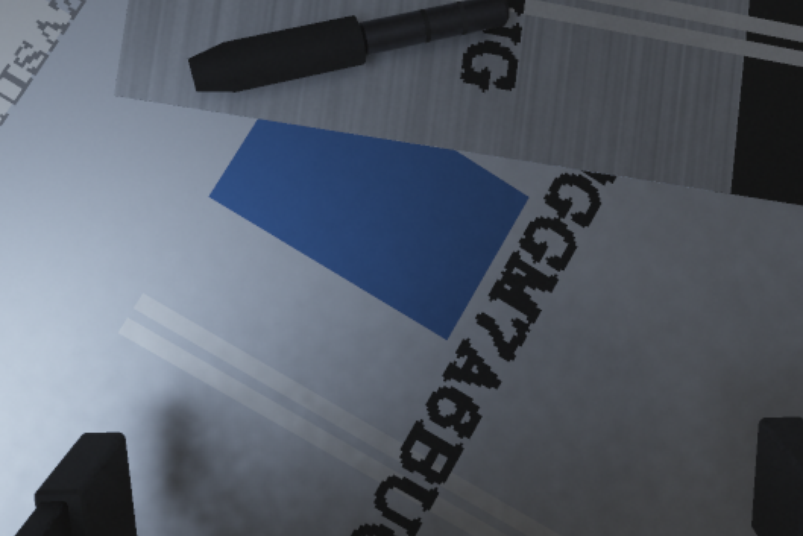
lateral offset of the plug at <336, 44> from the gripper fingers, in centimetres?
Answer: left 1.9
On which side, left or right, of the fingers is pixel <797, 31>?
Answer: right
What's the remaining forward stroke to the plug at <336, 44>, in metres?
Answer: 0.043
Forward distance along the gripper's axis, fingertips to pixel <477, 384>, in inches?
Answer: 1.5
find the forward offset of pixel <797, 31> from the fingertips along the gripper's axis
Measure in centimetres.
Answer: 7.4
